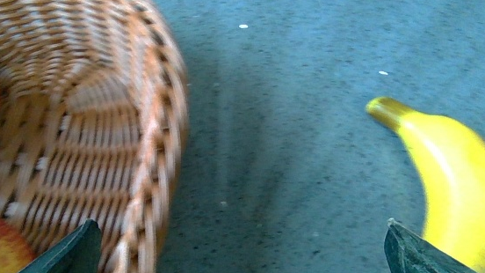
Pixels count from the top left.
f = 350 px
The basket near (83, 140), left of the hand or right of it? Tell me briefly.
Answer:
For the basket, it's left.
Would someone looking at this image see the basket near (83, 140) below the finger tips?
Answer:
No.
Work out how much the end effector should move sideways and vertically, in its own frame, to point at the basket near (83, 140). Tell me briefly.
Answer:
Go 9.1 centimeters left and 3.6 centimeters down.
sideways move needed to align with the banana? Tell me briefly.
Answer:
It comes to 13.4 centimeters right.
